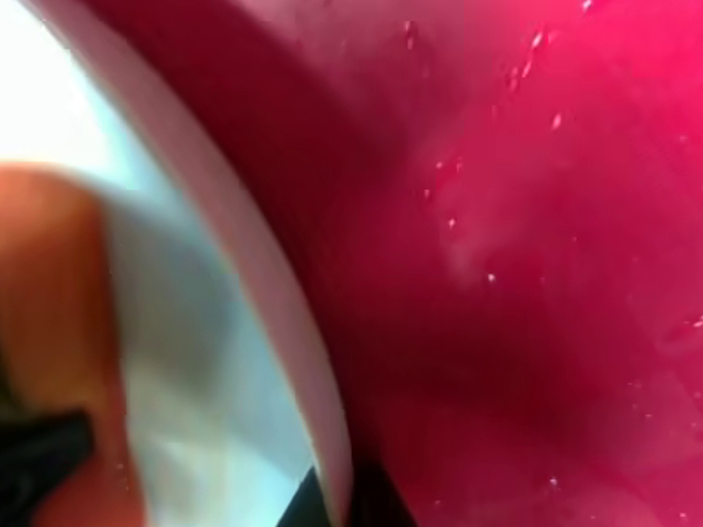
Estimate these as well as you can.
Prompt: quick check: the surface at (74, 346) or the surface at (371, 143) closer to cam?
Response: surface at (371, 143)

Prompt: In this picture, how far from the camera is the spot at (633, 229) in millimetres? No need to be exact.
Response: 63

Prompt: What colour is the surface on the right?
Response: Deep pink or magenta

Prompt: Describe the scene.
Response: A close-up view shows a pale, curved-rimmed container on the left, with a blurry orange object inside it. To the right is a glossy pinkish-red surface dotted with small bright specks. Dark parts, likely of the gripper, show along the bottom.

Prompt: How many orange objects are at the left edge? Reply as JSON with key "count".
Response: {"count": 1}

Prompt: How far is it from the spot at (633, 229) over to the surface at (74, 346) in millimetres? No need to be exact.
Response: 88

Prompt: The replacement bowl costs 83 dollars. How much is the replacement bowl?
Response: 83 dollars

